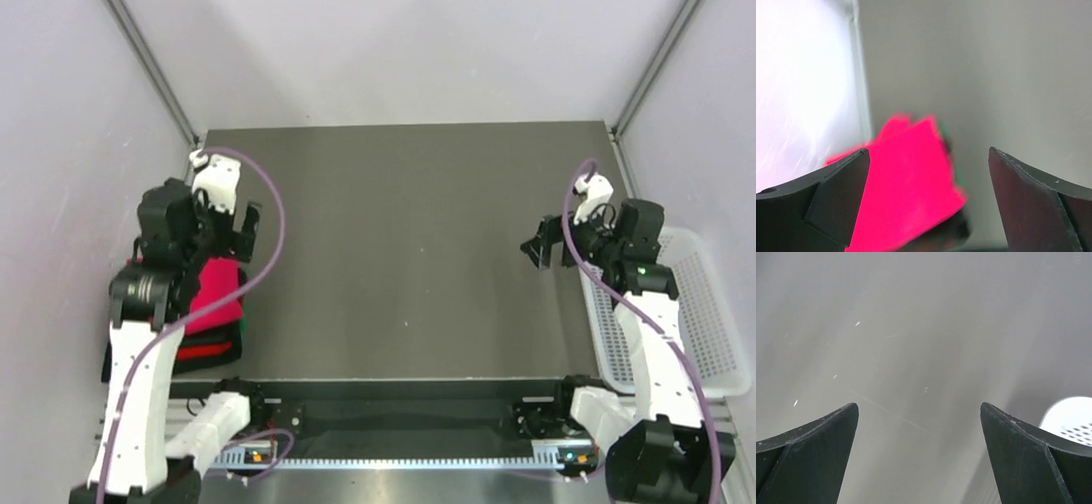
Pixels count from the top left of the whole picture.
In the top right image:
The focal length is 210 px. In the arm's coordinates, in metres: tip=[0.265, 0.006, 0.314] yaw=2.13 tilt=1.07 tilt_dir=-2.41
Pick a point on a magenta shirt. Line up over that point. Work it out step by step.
Magenta shirt: pixel (908, 184)
Spot straight below the gripper: (973, 158)
Gap right in the image ≈ -0.097 m
Gap up in the image ≈ -0.046 m
Image right, in the arm's axes = (cos(yaw), sin(yaw)) = (cos(2.13), sin(2.13)) = (-0.531, 0.848)
Image up, in the arm's axes = (-sin(yaw), cos(yaw)) = (-0.848, -0.531)
Move = gap right × image right + gap up × image up = -0.097 × (-0.531, 0.848) + (-0.046) × (-0.848, -0.531) = (0.091, -0.058) m
New position = tip + move = (0.265, 0.006) + (0.091, -0.058) = (0.356, -0.052) m
Distance to move = √(0.091² + (-0.058)²) = 0.108 m
Lined up before moving (within 0.02 m)? 0.108 ≥ 0.02, so no
